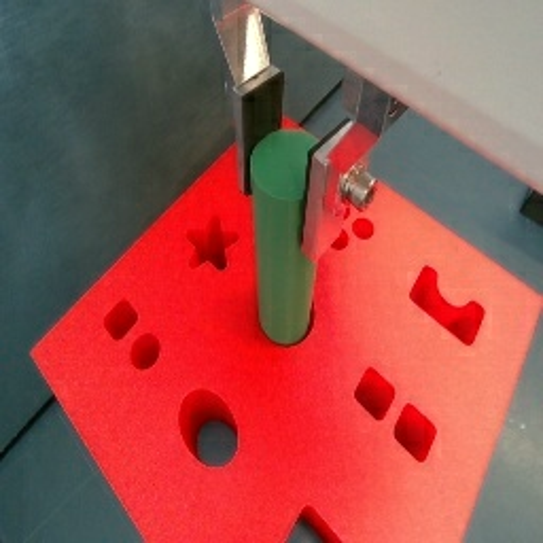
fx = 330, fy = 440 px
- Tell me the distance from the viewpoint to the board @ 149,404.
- 7 inches.
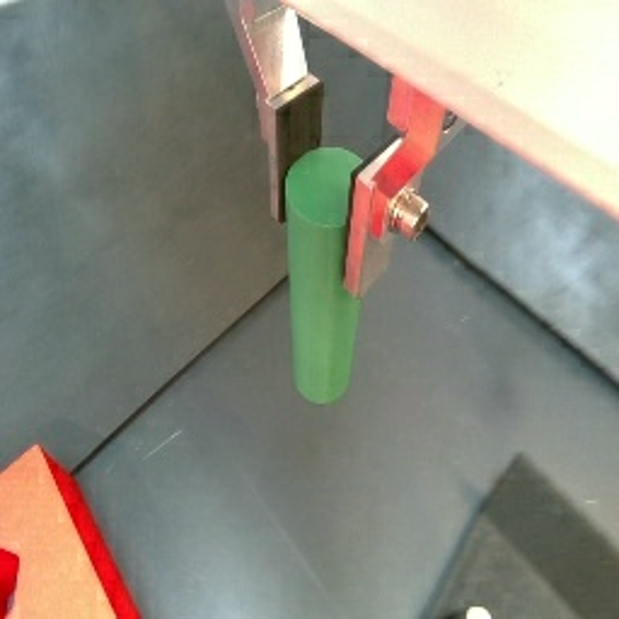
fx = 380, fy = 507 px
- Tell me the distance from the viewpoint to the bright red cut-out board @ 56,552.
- 8 inches.
